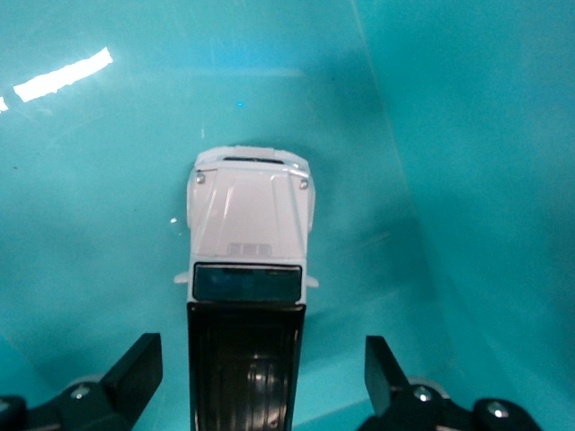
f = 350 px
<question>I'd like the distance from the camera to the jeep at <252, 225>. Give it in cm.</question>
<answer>around 13.2 centimetres</answer>
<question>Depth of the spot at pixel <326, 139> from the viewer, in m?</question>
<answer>around 0.163 metres</answer>
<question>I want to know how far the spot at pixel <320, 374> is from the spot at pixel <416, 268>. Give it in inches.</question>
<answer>around 3.5 inches</answer>
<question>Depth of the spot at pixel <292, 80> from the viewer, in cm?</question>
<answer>around 15.3 centimetres</answer>
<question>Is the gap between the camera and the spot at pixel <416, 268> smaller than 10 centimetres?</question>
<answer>no</answer>
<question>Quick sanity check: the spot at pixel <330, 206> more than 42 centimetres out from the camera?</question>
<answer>no</answer>
